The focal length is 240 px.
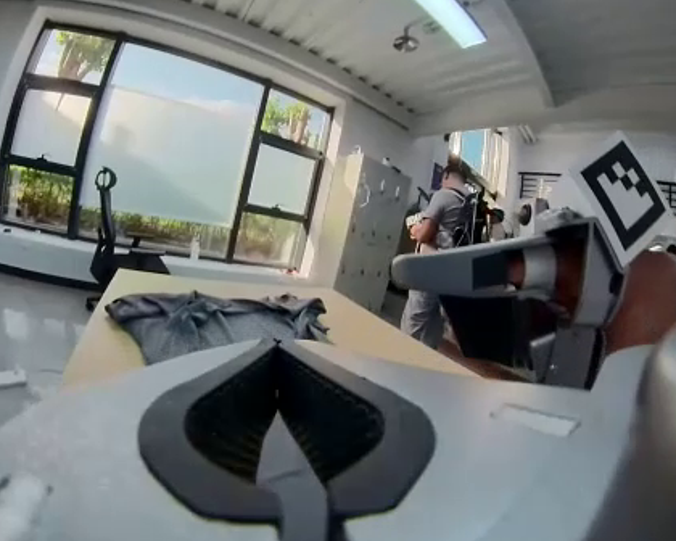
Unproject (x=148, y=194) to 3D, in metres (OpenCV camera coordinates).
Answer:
(-1.817, -0.696, 1.792)

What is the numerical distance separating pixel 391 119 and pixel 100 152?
350.5 centimetres

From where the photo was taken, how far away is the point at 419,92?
2467 mm

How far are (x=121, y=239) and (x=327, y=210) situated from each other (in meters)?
2.24

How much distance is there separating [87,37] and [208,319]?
3004 mm

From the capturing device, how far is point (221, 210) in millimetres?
2302

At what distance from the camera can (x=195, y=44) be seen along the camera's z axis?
1.37 m

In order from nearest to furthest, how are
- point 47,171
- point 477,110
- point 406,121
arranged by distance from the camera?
point 47,171 → point 477,110 → point 406,121

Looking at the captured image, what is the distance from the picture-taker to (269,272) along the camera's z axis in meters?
2.51

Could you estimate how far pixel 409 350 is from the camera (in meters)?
0.84

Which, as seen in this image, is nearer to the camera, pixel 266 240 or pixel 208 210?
pixel 208 210

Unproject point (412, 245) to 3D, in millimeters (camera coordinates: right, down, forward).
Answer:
(1031, -321, 3390)

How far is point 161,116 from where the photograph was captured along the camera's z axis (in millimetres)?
1606

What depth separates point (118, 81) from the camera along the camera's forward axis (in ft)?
3.94

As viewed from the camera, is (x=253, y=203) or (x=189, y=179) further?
(x=253, y=203)

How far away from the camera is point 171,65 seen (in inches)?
57.29

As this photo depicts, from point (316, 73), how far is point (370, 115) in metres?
0.94

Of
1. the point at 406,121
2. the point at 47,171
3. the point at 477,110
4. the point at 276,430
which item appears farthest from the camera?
the point at 406,121

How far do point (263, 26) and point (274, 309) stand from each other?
101.23 inches

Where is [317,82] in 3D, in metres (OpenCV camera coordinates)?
(-0.118, -2.034, 2.171)

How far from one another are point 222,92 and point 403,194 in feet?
7.65

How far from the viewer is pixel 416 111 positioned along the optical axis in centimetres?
298.6

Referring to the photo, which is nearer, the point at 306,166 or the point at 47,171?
the point at 47,171
